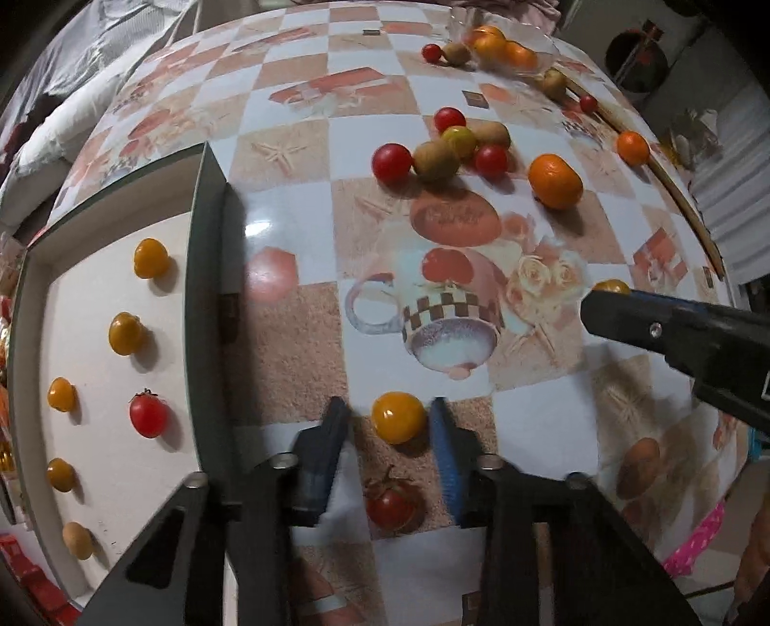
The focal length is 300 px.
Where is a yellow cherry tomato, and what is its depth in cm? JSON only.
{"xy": [399, 416], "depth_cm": 11.3}
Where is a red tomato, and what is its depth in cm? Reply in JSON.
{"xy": [393, 501], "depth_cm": 10.4}
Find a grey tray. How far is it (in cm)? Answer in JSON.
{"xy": [205, 269], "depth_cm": 11.8}
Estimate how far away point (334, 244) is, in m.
0.145
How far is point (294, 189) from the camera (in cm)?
15.1
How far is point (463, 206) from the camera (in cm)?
15.7
